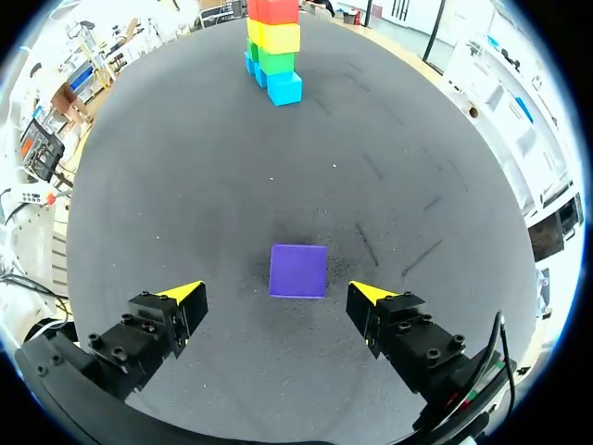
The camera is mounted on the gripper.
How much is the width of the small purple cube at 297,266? Something like 3.0 cm.
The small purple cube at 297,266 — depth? The depth is 10.2 cm.
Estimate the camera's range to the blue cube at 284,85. 16.8 cm from the camera.
